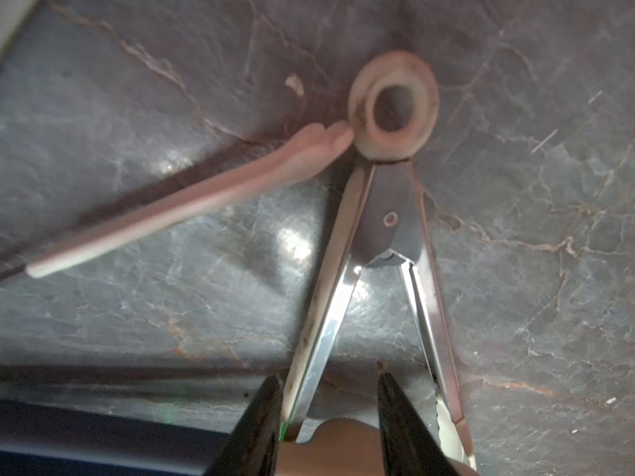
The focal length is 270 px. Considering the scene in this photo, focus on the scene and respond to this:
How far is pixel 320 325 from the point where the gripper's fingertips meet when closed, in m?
0.02

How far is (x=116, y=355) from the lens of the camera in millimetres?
127

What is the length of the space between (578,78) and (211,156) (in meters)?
0.12

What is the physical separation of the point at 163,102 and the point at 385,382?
0.10 metres

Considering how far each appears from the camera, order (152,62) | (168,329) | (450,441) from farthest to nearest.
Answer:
1. (450,441)
2. (168,329)
3. (152,62)

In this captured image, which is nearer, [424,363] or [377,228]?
[377,228]

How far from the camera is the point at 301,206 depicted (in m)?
0.10

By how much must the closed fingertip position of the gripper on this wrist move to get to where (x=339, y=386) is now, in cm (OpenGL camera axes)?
(0.9, -3.0, -5.8)

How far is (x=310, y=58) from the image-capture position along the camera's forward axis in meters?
0.07

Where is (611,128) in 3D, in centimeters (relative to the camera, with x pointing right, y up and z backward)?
(10.4, 3.6, -8.9)

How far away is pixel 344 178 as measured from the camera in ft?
0.30

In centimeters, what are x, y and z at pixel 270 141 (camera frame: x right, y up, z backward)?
(-1.5, 2.8, -8.4)

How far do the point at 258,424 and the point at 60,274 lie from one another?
0.09 metres

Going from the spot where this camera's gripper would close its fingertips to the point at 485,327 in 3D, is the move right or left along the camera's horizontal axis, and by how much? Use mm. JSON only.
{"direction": "right", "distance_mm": 85}

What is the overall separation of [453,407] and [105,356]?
6.62 inches

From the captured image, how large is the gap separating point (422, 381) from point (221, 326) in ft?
0.40

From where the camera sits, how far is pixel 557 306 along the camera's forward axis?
13.5 centimetres

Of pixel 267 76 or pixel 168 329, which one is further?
pixel 168 329

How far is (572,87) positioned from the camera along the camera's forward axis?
0.08m

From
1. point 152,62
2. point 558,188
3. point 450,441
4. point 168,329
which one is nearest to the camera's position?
point 152,62

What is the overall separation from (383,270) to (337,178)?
45 mm

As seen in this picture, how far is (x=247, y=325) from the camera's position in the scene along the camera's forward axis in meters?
0.12

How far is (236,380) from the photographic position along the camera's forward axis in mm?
143

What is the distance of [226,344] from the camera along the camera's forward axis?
0.13 meters

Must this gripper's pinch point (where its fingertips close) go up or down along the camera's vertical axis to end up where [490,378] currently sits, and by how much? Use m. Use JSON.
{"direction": "down", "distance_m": 0.034}

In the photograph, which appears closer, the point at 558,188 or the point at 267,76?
the point at 267,76

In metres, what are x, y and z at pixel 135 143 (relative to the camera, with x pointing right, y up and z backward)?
(-0.054, 0.026, -0.082)
